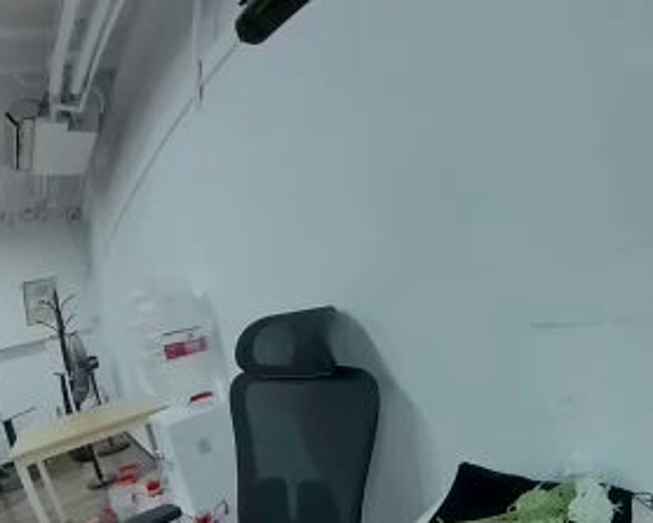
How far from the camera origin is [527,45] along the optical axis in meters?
0.53

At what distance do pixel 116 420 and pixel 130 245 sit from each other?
3.941ft

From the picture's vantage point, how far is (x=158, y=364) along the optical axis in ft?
4.57

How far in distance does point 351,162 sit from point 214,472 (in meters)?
1.23

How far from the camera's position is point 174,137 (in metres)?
1.81

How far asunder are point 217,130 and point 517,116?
45.34 inches

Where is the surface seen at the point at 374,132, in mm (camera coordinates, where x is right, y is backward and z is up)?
(94, -796, 283)

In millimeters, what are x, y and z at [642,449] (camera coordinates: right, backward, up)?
(477, -347, -267)

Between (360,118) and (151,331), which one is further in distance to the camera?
(151,331)

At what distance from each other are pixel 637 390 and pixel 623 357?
0.190ft

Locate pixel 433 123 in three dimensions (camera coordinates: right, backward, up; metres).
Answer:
(0.189, -0.678, 0.274)

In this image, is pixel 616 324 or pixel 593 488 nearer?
pixel 593 488

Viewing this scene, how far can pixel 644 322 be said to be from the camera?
0.38m

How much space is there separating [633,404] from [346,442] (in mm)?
604

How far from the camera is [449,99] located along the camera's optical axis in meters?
0.65

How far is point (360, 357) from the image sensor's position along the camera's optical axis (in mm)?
842

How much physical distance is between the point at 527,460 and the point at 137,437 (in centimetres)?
463.6

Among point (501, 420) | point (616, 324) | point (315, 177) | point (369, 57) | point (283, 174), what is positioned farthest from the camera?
point (283, 174)

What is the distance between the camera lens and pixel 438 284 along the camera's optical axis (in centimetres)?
66.7

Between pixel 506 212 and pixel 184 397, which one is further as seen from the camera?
pixel 184 397

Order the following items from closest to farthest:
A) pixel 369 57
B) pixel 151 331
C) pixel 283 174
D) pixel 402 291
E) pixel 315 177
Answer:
pixel 402 291 → pixel 369 57 → pixel 315 177 → pixel 283 174 → pixel 151 331

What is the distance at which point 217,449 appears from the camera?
132.8 cm

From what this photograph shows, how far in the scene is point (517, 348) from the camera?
1.754 ft
